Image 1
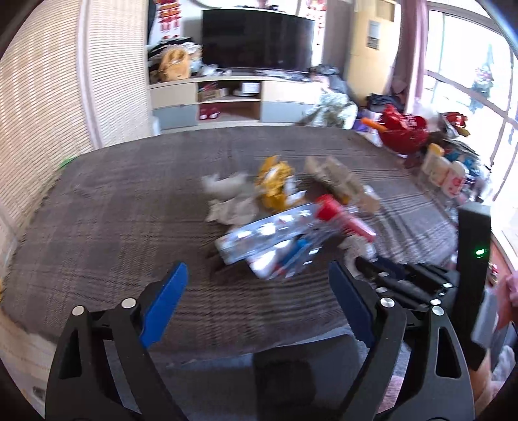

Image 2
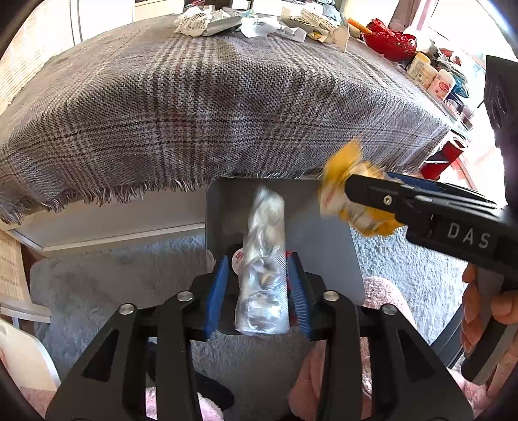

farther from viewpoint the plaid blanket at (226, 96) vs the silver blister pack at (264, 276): plaid blanket
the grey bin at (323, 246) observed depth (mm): 240
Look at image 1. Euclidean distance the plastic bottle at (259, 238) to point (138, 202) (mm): 232
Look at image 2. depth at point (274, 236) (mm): 126
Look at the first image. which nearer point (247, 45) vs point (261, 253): point (261, 253)
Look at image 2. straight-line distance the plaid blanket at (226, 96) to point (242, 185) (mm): 129
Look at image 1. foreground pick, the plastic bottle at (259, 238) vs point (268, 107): plastic bottle at (259, 238)
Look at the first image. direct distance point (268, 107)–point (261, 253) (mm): 1514
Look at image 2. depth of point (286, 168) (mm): 268
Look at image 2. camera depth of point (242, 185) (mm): 258
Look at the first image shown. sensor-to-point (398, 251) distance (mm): 244
